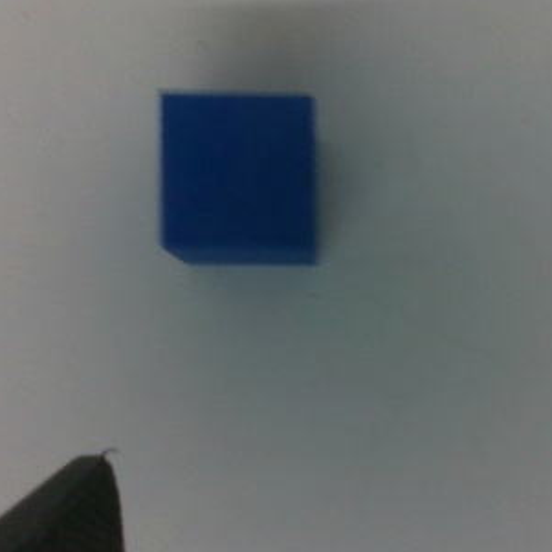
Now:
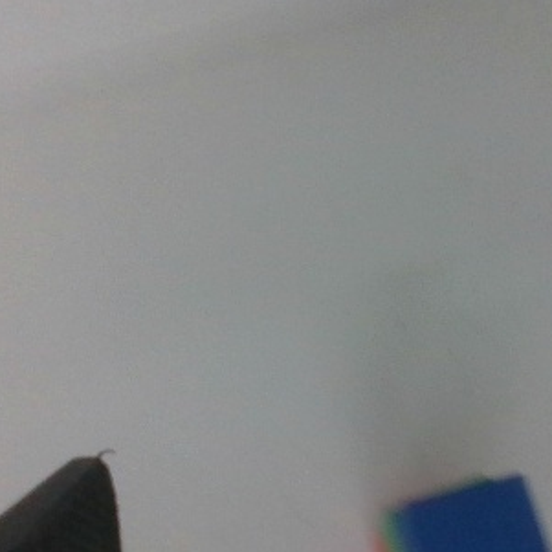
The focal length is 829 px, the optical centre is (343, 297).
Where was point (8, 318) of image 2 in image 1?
out of view
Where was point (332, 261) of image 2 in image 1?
out of view
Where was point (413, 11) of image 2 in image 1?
out of view
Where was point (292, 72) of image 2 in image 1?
out of view
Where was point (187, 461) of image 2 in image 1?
out of view
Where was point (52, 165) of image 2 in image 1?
out of view
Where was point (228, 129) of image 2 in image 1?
out of view
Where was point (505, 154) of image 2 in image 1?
out of view
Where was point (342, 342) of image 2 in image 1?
out of view
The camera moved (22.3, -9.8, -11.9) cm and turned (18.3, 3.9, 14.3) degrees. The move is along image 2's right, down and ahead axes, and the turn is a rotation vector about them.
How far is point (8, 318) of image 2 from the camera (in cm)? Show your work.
In image 1: out of view, so can't triangulate
Estimated depth ≈ 49.3 cm
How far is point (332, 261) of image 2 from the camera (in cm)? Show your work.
In image 1: out of view, so can't triangulate
Estimated depth ≈ 51.3 cm
